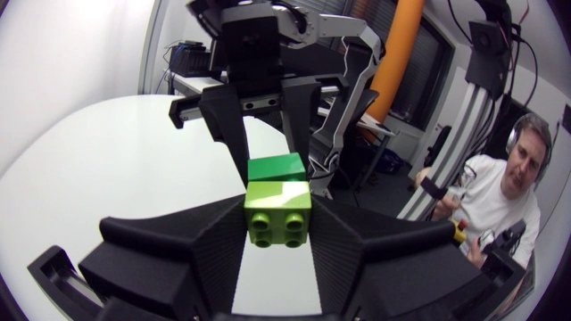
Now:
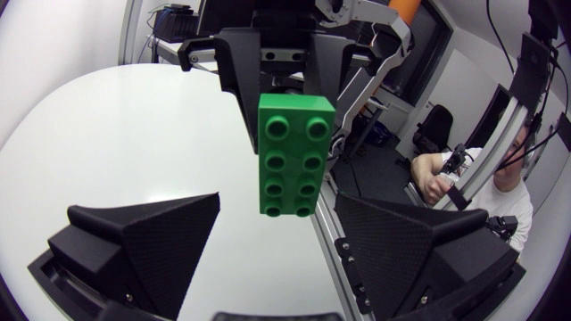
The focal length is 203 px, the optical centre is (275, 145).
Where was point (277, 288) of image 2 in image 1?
[270, 285]
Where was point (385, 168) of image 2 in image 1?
[398, 194]
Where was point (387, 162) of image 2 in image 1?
[399, 189]
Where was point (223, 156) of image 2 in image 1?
[230, 174]
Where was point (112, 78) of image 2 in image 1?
[131, 107]
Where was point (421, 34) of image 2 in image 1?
[425, 56]
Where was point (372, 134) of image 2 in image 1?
[384, 162]
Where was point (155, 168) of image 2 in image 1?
[170, 181]
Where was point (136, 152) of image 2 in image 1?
[153, 167]
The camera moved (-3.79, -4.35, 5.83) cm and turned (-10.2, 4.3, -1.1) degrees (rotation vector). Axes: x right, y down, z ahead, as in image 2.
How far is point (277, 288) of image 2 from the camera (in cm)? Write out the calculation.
Same point in image 1: (270, 285)
Lens distortion: too large to triangulate
Depth ~ 26.6 cm
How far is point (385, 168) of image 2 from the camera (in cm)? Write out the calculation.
Same point in image 1: (398, 194)
Lens distortion: too large to triangulate
Depth ~ 236.3 cm
